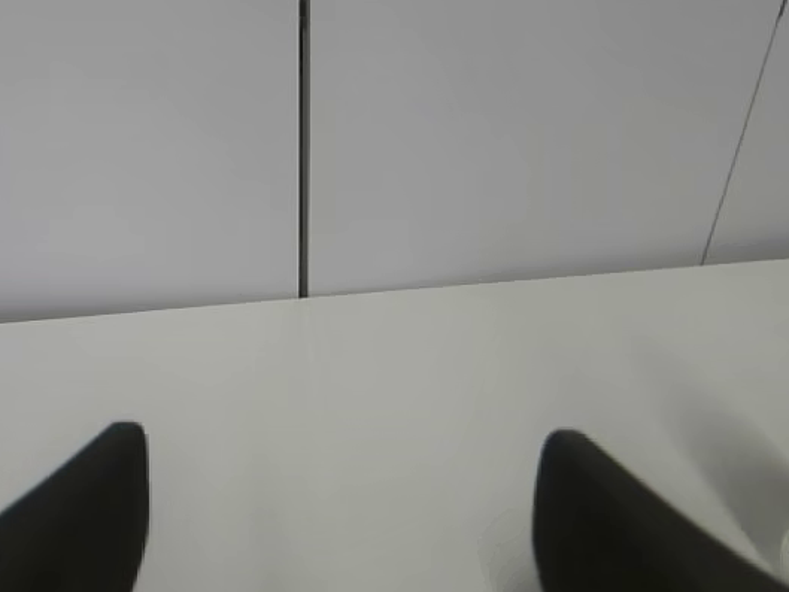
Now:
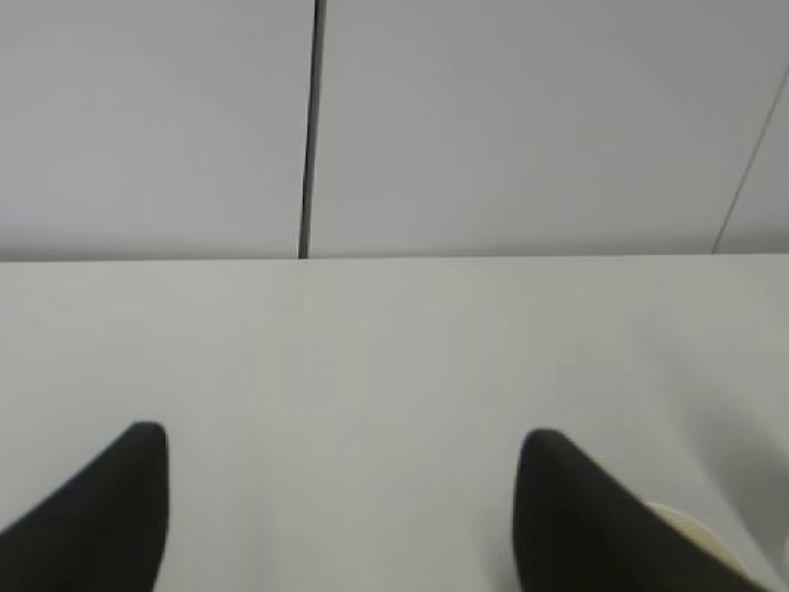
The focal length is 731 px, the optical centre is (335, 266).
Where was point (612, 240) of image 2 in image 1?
[601, 259]
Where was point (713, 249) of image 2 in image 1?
[702, 261]
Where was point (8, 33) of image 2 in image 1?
[11, 106]
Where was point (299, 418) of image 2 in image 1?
[306, 452]
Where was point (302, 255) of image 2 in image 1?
[302, 295]
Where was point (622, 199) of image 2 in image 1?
[607, 218]
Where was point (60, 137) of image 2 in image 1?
[65, 199]
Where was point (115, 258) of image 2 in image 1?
[123, 309]
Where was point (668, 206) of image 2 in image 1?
[653, 222]
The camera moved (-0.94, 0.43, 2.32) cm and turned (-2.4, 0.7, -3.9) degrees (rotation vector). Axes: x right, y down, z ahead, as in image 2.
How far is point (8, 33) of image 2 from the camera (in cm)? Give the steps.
Same point in image 1: (11, 106)
Lens distortion: small
Without the rotation = (11, 106) rotated by (2.4, -0.7, 3.9) degrees = (10, 50)
Parallax in y = 50 - 33 = 17 px
Pixels from centre = 50 - 266 = -216 px
Depth = (focal length · move down - pixels from centre · move ahead) / parallax = (731 · 0.43 - (-216) · 2.32) / 17 = (314.33 - (-501.12)) / 17 = 815.45 / 17 = 48.0 cm
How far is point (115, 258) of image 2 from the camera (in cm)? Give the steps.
Same point in image 1: (123, 309)
Lens distortion: small
Without the rotation = (123, 309) rotated by (2.4, -0.7, 3.9) degrees = (112, 264)
Parallax in y = 264 - 258 = 6 px, too small to triangulate
Estimated depth ≈ 59.7 cm
